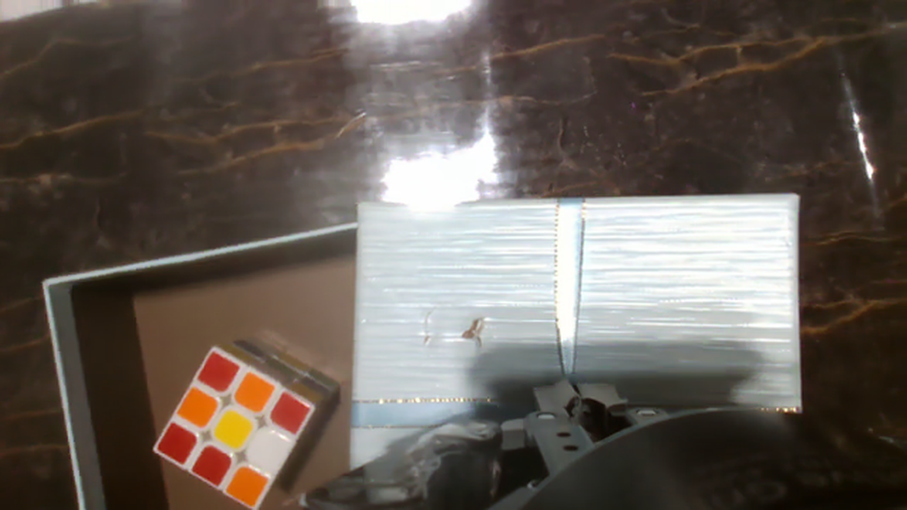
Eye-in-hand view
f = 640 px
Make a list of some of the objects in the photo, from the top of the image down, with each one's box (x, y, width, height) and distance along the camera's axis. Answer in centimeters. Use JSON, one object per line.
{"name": "open brown box", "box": [44, 225, 312, 285], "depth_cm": 33.9}
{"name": "rubik's cube", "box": [154, 340, 183, 169], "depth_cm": 29.2}

